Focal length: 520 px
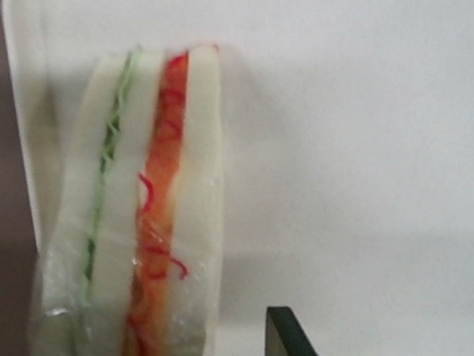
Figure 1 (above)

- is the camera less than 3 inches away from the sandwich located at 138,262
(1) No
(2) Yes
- 1
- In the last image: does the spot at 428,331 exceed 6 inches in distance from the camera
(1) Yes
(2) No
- 1
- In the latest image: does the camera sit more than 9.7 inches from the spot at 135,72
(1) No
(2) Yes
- 1
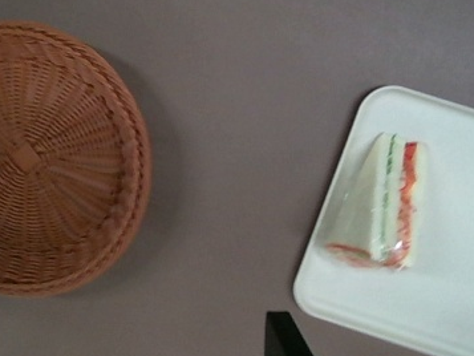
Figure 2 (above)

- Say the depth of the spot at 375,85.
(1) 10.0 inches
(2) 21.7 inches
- 2
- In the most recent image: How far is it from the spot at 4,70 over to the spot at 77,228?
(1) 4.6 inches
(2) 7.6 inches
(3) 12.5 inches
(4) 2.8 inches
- 2
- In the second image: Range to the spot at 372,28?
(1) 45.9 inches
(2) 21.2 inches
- 2
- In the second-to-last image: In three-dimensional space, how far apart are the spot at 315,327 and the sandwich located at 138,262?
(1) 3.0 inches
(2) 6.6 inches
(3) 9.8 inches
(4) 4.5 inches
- 4
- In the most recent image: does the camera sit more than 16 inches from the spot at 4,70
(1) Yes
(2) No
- 1
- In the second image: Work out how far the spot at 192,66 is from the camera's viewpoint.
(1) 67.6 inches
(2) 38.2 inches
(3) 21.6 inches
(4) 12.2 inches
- 3
